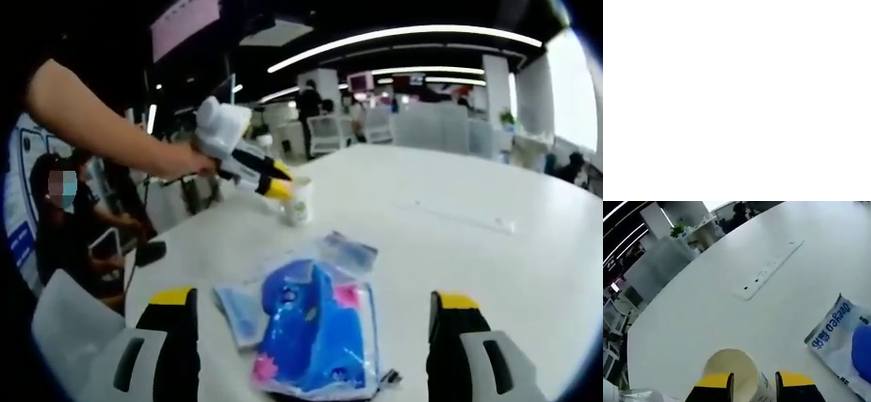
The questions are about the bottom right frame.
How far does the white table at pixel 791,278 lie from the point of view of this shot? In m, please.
Its depth is about 0.316 metres.

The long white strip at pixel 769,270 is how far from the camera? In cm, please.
Maybe 38.0 centimetres.

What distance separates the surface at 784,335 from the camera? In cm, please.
22.7 centimetres, roughly.

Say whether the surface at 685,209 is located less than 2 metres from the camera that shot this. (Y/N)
N

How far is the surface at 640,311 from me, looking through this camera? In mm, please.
It's 1556 millimetres away.

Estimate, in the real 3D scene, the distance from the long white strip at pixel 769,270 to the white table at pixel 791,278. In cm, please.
approx 8.0 centimetres

